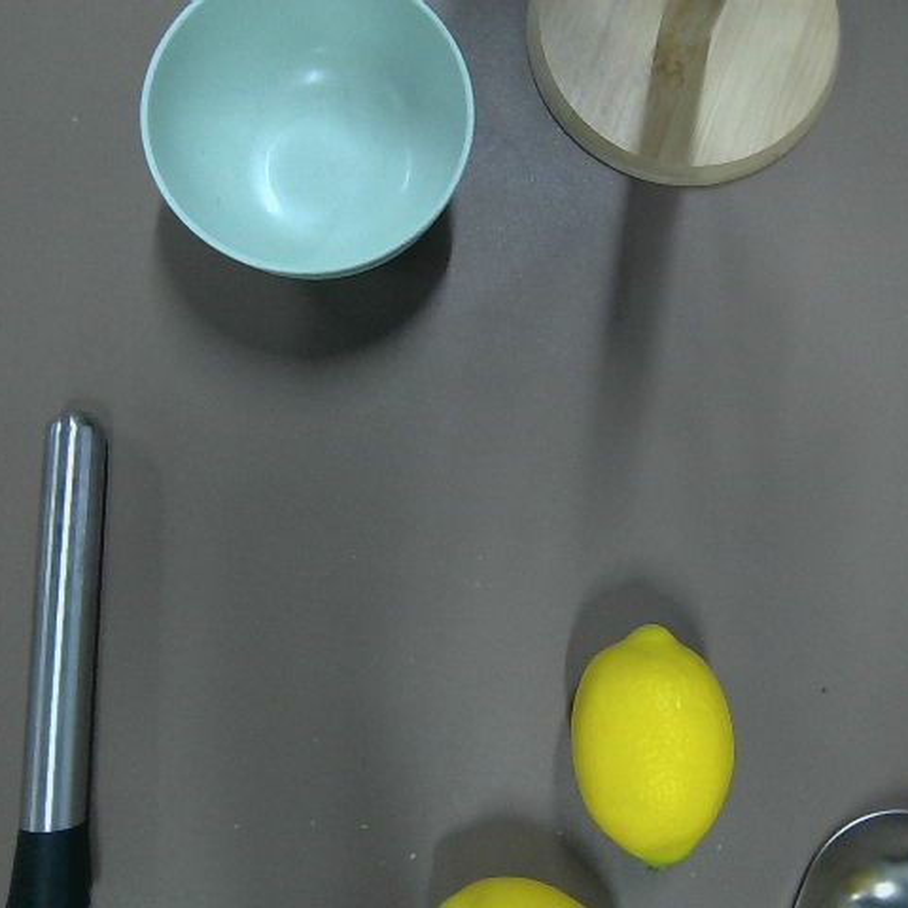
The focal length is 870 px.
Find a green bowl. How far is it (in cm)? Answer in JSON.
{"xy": [307, 123], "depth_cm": 40.4}
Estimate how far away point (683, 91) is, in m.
0.41
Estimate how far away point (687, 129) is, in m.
0.41
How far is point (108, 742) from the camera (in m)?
0.38
